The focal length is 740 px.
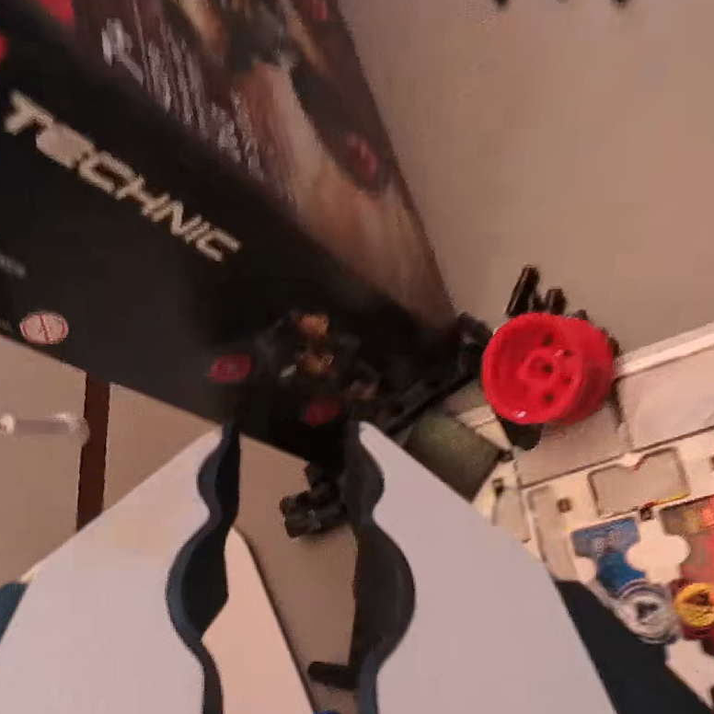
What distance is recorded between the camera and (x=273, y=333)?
0.210m

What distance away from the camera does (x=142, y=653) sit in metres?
0.076

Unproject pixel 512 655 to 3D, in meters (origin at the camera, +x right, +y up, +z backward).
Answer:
(0.017, -0.034, -0.080)

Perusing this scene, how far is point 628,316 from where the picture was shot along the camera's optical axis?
23.2 cm

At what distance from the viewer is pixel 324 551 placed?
25.9 centimetres

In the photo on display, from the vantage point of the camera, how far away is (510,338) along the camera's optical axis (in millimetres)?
226

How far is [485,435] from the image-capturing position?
0.796 feet

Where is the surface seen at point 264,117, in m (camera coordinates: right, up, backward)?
(-0.025, 0.056, -0.201)

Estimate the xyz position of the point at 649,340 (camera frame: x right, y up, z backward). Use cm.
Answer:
(8.2, 0.1, -22.5)

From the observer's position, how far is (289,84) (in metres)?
0.232

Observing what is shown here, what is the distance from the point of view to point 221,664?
0.262 meters

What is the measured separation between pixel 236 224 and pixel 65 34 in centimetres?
5.2

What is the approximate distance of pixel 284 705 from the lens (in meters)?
0.241
